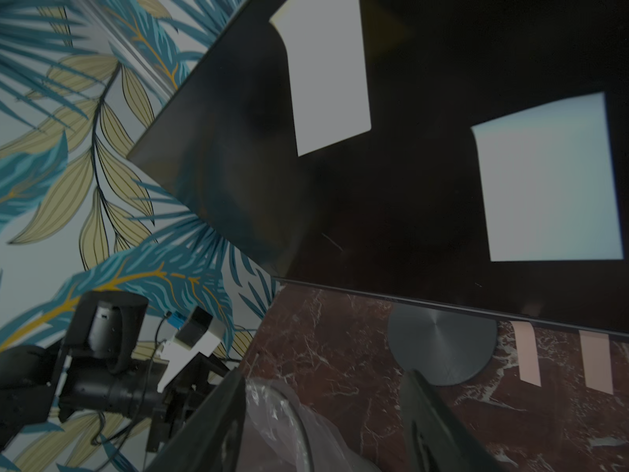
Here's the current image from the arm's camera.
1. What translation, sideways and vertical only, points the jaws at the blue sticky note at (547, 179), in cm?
right: 11.3 / up: 5.0
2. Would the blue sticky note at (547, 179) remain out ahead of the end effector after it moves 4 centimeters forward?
yes
